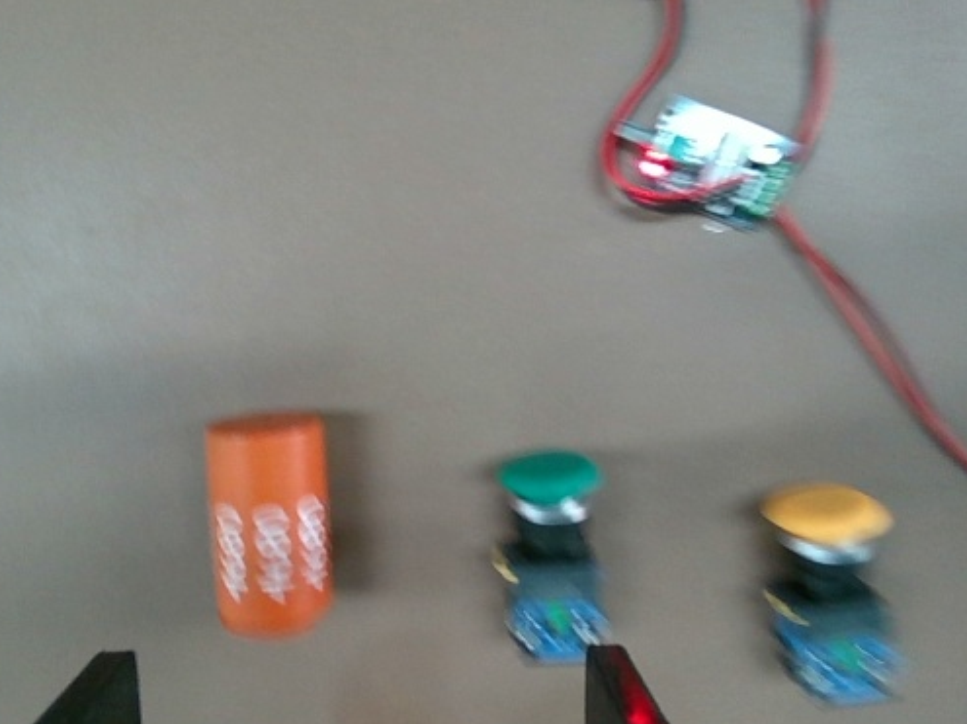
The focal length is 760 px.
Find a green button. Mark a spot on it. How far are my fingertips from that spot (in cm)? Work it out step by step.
Where the fingertips would meet: pixel (366, 665), depth: about 16.4 cm
Green button: pixel (549, 557), depth: about 29.8 cm
Forward = object depth - fingertip depth = 29.8 - 16.4 = 13.4 cm
Right of the fingertips: about 6.4 cm
Down from the fingertips: about 0.8 cm
Distance = sqrt(forward^2 + right^2 + down^2) = sqrt(13.4^2 + 6.4^2 + 0.8^2) = 14.9 cm
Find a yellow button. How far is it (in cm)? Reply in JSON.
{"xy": [829, 586], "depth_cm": 28.7}
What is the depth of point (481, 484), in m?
0.316
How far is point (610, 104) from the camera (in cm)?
28.6
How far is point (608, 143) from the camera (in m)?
0.286
